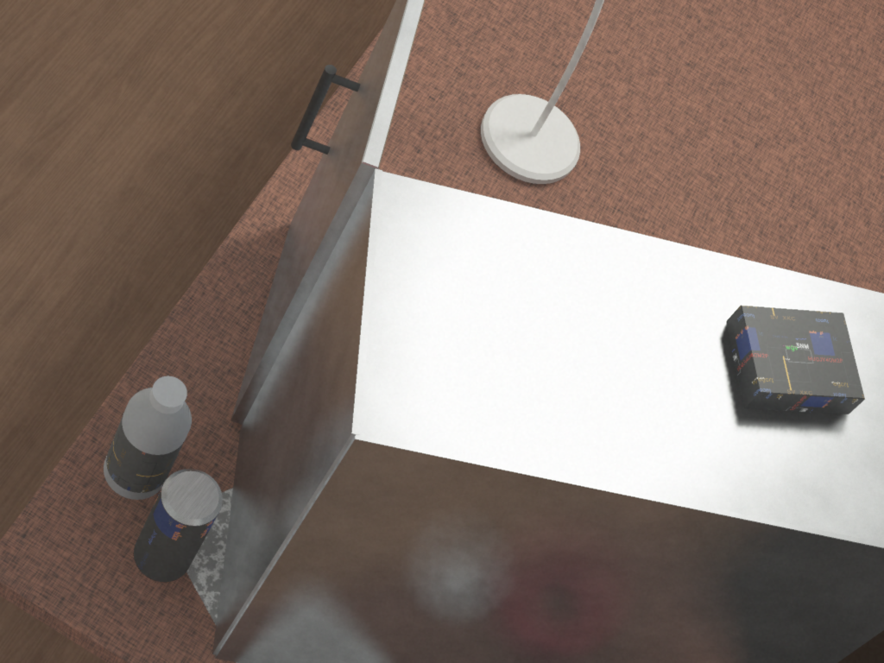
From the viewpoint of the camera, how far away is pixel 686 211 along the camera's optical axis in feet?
6.956

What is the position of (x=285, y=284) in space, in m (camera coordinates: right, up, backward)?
(-0.144, 0.043, -1.731)

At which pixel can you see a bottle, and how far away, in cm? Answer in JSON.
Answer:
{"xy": [148, 439], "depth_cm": 163.2}

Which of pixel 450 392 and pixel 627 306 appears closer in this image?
pixel 450 392

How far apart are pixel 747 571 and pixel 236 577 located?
45.2 centimetres

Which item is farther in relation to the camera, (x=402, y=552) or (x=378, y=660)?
(x=378, y=660)

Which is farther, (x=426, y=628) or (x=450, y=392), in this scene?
(x=426, y=628)

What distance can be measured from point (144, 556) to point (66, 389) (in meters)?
1.029

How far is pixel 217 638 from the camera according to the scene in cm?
166.9

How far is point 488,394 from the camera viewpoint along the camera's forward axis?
1.370m

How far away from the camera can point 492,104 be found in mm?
2086

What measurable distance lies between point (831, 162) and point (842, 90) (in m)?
0.119

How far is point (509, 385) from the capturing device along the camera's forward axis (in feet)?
4.527

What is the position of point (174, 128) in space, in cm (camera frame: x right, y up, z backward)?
(-41.8, 31.8, -293.7)

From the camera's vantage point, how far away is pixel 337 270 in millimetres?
1495

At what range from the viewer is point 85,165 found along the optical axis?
2.849m

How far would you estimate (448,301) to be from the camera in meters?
1.399

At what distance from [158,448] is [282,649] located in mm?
207
